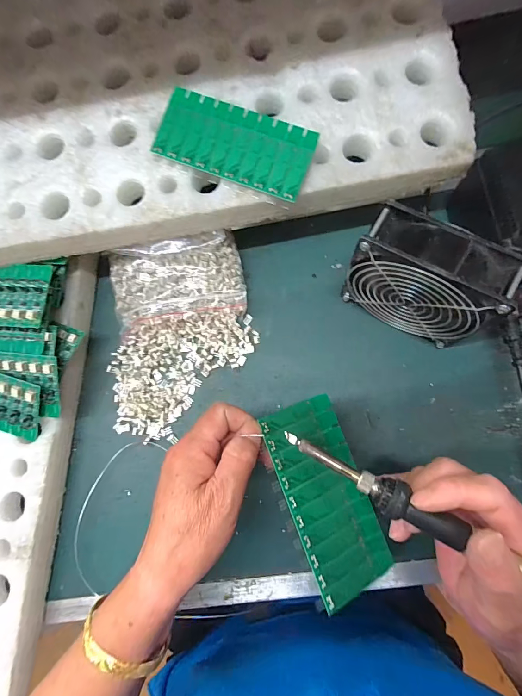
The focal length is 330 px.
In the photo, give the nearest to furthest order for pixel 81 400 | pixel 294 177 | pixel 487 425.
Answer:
pixel 294 177 < pixel 487 425 < pixel 81 400

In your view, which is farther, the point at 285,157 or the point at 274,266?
the point at 274,266

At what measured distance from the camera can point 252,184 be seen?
0.288 metres

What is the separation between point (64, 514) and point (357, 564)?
29.1 centimetres

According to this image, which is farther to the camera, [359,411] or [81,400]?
[81,400]

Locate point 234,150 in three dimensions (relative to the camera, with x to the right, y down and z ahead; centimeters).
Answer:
(-2.3, -17.5, 29.1)

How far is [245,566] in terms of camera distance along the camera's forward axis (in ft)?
1.022

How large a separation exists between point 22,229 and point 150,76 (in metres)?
0.189

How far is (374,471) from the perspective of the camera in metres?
0.317

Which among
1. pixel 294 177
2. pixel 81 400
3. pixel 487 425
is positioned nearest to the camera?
pixel 294 177

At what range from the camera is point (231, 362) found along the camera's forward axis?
35.5cm

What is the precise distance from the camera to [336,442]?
25.8 cm

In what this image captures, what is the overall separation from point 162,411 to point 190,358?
6.3cm

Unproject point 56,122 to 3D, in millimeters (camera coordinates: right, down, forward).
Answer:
(-194, -214, 312)

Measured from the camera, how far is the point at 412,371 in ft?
1.100

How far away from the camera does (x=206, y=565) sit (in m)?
0.199

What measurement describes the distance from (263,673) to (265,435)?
0.177 metres

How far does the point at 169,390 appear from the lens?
0.353m

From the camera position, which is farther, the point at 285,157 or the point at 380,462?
the point at 380,462

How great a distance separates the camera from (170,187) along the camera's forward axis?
30.2cm

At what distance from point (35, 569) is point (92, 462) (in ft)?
0.325

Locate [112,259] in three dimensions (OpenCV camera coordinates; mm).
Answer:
(-168, -100, 373)

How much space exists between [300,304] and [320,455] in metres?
0.189
